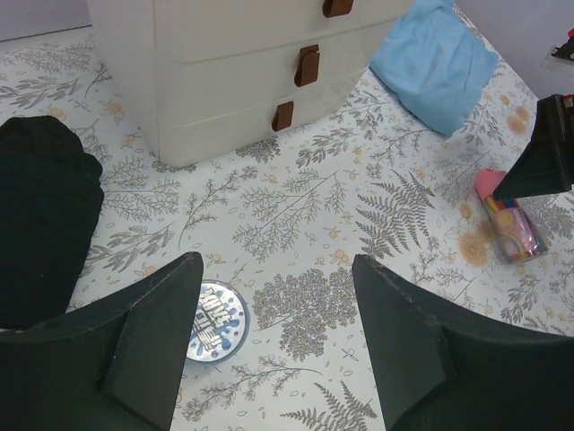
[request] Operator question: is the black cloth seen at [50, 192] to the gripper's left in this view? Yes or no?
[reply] Yes
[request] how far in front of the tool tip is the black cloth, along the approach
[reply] 12.9 cm
